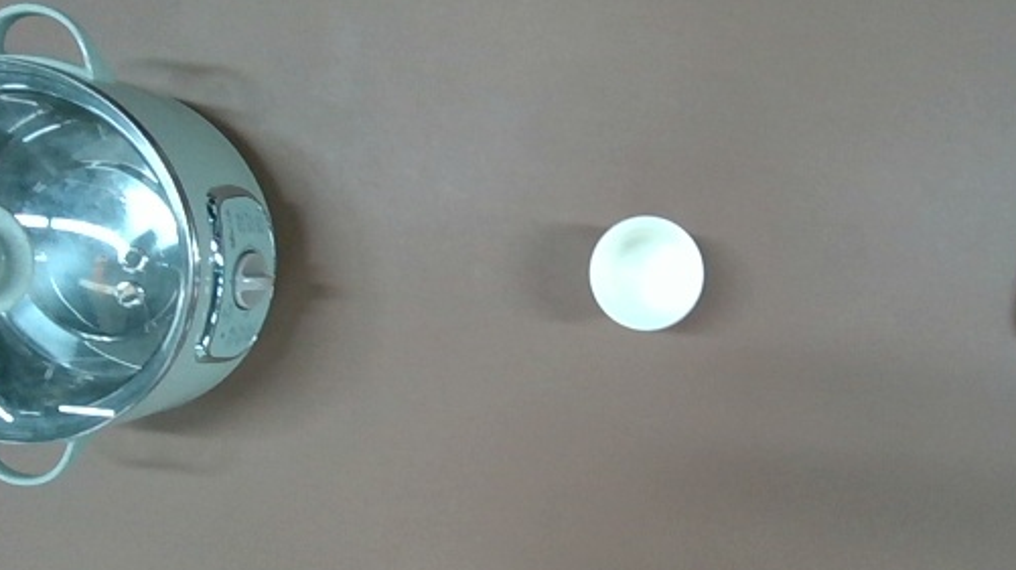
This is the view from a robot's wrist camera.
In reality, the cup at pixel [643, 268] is 8 centimetres wide.
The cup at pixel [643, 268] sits 55 centimetres from the camera.
